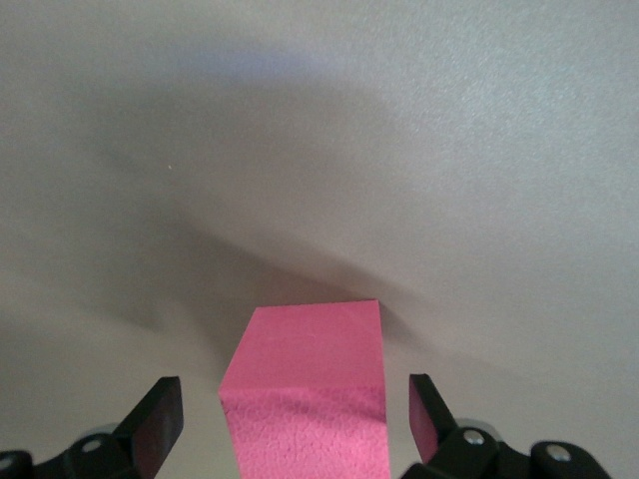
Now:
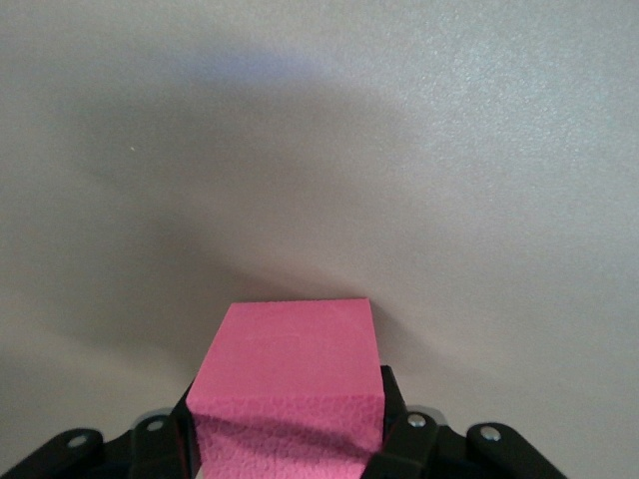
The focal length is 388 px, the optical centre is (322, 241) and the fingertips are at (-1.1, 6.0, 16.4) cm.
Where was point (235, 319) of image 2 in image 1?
[259, 322]
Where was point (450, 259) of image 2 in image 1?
[452, 256]
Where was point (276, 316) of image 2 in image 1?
[294, 319]
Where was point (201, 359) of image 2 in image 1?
[228, 355]
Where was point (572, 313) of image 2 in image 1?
[567, 308]
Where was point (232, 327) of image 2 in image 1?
[256, 329]
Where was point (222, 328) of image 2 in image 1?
[247, 331]
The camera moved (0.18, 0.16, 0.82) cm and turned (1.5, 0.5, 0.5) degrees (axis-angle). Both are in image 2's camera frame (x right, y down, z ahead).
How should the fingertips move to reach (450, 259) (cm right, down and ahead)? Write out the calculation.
In image 1: (452, 256)
Lens distortion: small
Without the rotation = (452, 256) rotated by (-1.5, -0.5, -0.5) degrees = (449, 265)
Shift in y = 265 - 259 = 6 px, too small to triangulate
Depth ≈ 15.8 cm
Right of the camera = (x - centre x) * depth / focal length = (450 - 322) * 15.8 / 388 = 5.2 cm
Down from the camera = (y - centre y) * depth / focal length = (259 - 241) * 15.8 / 388 = 0.7 cm
Offset = (right, down, depth) - fingertips = (5.2, 0.7, 15.8) - (-1.1, 6.0, 16.4) = (6.3, -5.3, -0.6) cm
Between the fingers? no
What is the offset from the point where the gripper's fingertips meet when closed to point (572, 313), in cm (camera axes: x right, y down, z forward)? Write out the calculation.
In image 1: (567, 308)
Lens distortion: small
Without the rotation = (567, 308) rotated by (-1.5, -0.5, -0.5) degrees = (564, 316)
Shift in x = 564 - 572 = -8 px, too small to triangulate
Depth ≈ 16.3 cm
Right of the camera ≈ 10.7 cm
Down from the camera ≈ 3.1 cm
Offset = (right, down, depth) - fingertips = (10.7, 3.1, 16.3) - (-1.1, 6.0, 16.4) = (11.8, -2.9, -0.1) cm
Between the fingers? no
